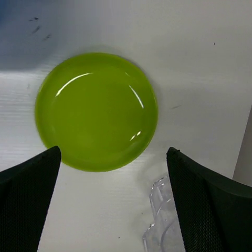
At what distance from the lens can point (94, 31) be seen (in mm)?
236

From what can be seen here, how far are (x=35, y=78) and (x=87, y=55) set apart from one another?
69 millimetres

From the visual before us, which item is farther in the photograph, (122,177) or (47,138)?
(122,177)

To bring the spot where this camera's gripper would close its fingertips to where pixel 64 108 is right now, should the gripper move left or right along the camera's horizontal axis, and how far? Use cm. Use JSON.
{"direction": "left", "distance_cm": 6.7}

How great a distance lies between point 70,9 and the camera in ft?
0.739

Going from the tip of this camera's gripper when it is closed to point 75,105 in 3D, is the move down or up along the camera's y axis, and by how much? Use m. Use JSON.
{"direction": "up", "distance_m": 0.043}

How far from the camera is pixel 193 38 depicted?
0.255m

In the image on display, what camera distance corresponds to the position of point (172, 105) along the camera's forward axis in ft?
0.909

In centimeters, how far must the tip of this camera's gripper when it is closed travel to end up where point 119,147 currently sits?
13.0

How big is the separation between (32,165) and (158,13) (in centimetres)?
22.1

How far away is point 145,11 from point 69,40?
0.095 meters

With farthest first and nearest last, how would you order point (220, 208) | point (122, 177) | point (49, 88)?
point (122, 177) > point (49, 88) > point (220, 208)

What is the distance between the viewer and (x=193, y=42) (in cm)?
25.6

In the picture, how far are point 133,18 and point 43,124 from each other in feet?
0.542

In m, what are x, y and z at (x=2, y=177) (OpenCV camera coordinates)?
(-0.054, 0.022, 0.087)

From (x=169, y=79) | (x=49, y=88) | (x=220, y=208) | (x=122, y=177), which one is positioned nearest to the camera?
(x=220, y=208)

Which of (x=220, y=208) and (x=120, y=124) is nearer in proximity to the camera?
(x=220, y=208)

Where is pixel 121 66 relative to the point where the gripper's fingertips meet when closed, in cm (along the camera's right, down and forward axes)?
(0.4, -8.9, 9.2)

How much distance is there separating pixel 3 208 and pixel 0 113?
0.207m

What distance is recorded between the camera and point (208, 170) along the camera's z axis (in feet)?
0.333

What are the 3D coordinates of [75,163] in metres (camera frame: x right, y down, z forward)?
(-0.067, 0.049, 0.272)

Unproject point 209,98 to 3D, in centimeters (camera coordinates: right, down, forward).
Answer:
(11.3, -3.7, 28.2)

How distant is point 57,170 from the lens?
14.4 centimetres

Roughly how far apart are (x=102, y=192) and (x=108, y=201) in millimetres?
20

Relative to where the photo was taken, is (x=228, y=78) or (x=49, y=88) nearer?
(x=49, y=88)

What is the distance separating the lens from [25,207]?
95 millimetres

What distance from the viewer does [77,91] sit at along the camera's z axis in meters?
0.248
